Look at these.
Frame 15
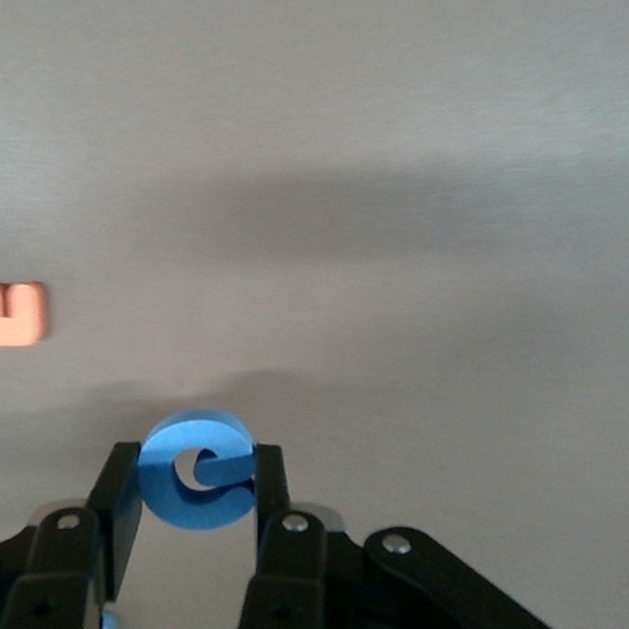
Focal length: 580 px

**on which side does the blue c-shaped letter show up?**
Left.

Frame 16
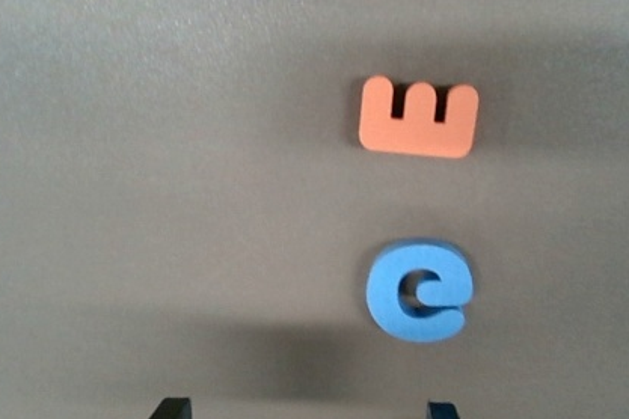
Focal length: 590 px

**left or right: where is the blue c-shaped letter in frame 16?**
Right.

